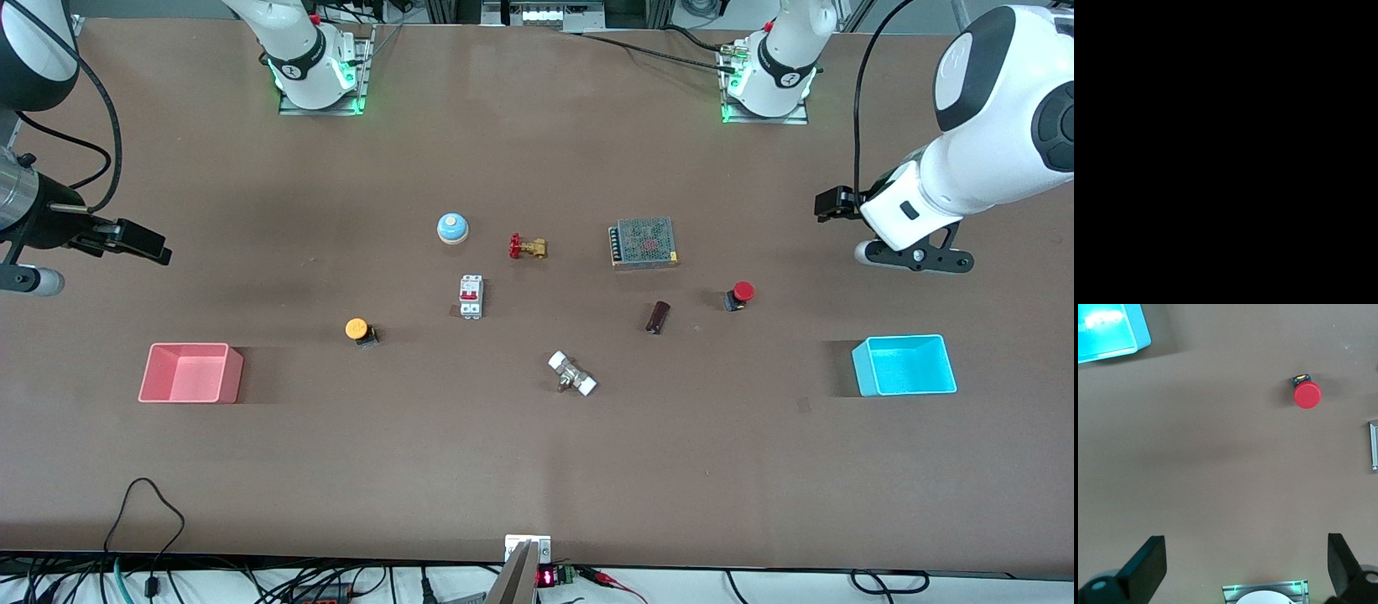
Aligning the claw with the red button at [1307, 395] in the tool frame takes 7 cm right and 10 cm up.
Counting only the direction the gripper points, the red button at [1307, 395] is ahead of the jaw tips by 23 cm.
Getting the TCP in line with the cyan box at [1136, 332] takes 17 cm left and 19 cm up.
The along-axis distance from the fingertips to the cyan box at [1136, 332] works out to 22 cm.
